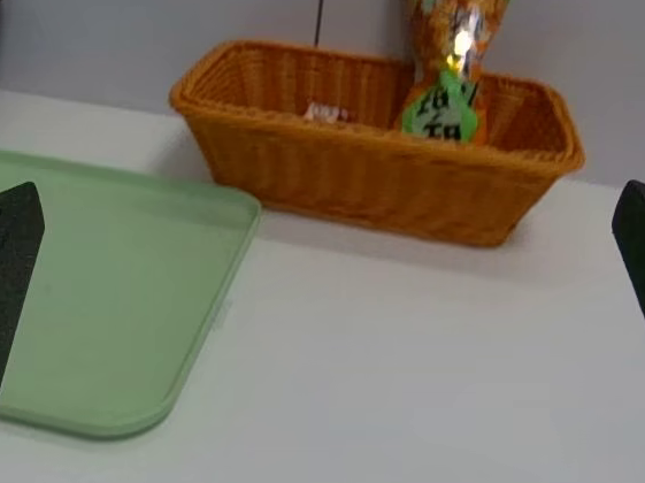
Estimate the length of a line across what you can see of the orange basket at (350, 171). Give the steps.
Physical size ≈ 25.8 cm
Edge pixels: (181, 114), (566, 172)
Size in pixels = √((566 - 181)² + (172 - 114)²) = 389 px
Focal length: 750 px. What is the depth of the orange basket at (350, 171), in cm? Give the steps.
Distance = focal length · physical size / size in pixels = 750 · 25.8 / 389 = 49.7 cm
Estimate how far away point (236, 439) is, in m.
0.370
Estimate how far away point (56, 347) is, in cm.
41.8
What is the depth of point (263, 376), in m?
0.413
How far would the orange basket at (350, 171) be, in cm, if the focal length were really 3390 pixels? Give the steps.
Distance = focal length · physical size / size in pixels = 3390 · 25.8 / 389 = 224.8 cm
